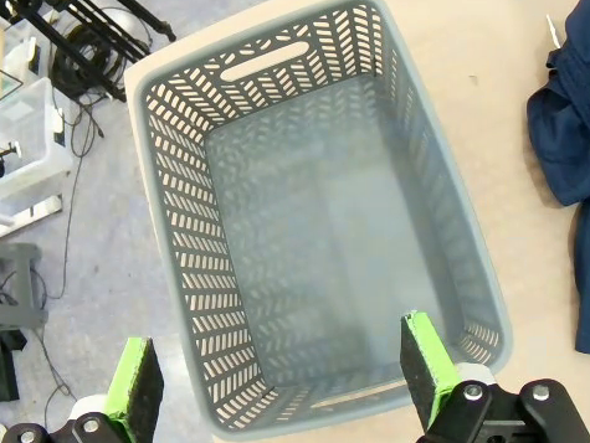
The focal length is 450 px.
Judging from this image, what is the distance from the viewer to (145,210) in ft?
4.866

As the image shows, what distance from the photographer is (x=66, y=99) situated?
1.660 m

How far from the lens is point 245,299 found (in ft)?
1.433

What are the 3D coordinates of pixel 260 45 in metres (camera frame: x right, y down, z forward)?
(-0.029, -0.148, 0.358)

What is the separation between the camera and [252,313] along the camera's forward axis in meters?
0.433

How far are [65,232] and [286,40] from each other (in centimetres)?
150.0

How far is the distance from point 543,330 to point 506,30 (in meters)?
0.312

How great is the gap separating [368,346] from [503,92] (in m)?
0.286

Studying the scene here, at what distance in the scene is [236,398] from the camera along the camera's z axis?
1.153 ft

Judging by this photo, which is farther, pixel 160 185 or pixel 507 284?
pixel 507 284

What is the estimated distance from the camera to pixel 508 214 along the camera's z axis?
0.395 metres

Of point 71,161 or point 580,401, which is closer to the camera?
point 580,401

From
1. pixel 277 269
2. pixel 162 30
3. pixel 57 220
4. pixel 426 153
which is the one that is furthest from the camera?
pixel 57 220

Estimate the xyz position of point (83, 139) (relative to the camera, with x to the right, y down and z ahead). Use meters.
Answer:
(-0.824, -0.315, 1.604)

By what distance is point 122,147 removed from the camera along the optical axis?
1.548 metres

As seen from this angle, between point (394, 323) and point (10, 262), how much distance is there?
1.769m

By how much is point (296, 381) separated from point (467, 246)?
0.697 ft

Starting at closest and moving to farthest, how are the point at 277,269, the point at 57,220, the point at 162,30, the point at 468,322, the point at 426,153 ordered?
the point at 426,153 → the point at 468,322 → the point at 277,269 → the point at 162,30 → the point at 57,220

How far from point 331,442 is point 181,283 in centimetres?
22.0

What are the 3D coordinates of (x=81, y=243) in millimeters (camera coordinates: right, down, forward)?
(-790, 89, 1538)

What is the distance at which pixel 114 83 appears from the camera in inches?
62.72

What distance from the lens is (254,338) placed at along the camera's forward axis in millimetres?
429
